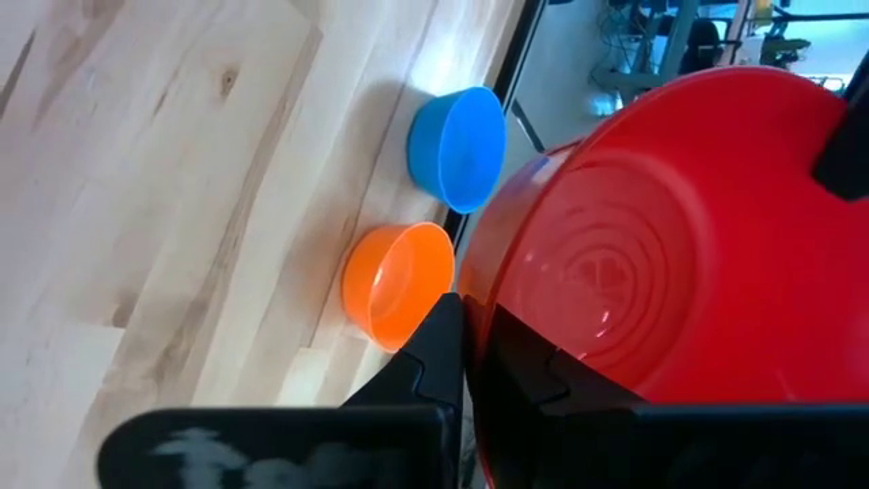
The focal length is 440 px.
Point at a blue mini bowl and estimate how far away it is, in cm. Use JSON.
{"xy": [456, 140], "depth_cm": 45.5}
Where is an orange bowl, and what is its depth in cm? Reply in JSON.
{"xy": [399, 270], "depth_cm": 43.6}
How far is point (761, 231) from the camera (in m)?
0.13
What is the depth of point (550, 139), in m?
2.96
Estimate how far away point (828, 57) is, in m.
2.89
